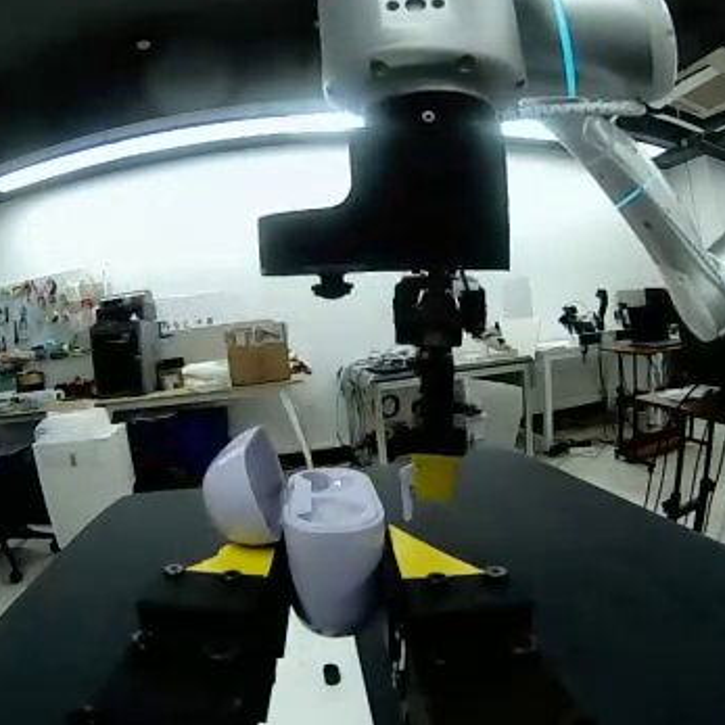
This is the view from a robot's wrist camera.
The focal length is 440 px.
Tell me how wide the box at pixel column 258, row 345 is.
0.33 meters.
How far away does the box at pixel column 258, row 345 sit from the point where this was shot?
2.45 meters.
